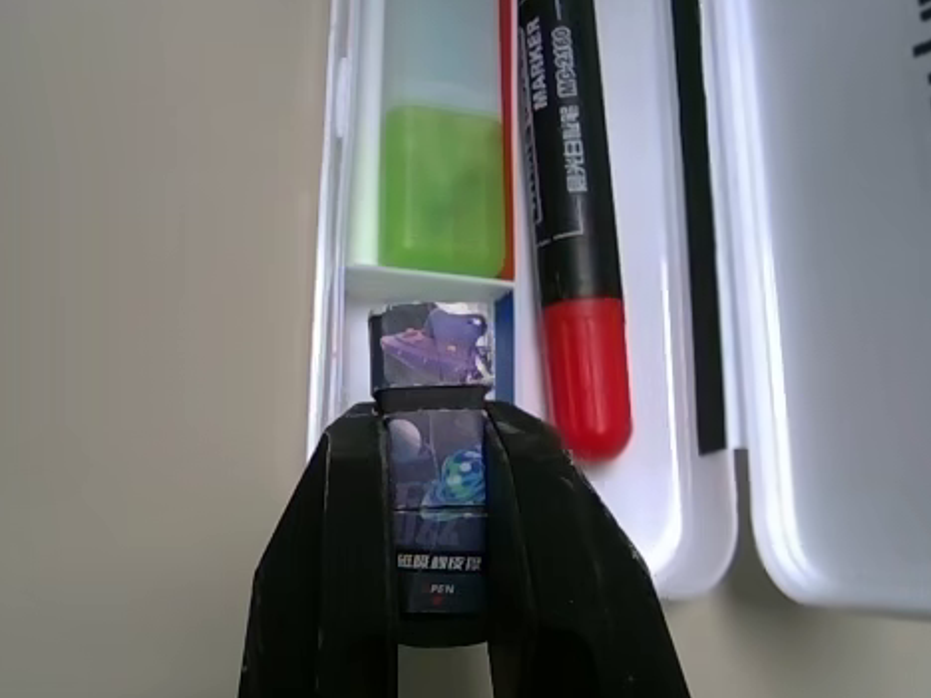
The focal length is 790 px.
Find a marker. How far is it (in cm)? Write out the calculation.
Position in the image: (561, 86)
Edge pixels: (527, 195), (612, 187)
Apparent span = sqrt((612 - 527)^2 + (195 - 187)^2) = 85 px
True span: about 1.8 cm
Depth = focal length * true span / apparent span = 790 * 1.8 / 85 = 16.7 cm
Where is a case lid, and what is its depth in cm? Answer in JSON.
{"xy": [862, 28], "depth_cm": 15.1}
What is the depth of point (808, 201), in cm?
15.9
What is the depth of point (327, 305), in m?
0.159
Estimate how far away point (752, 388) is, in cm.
16.2
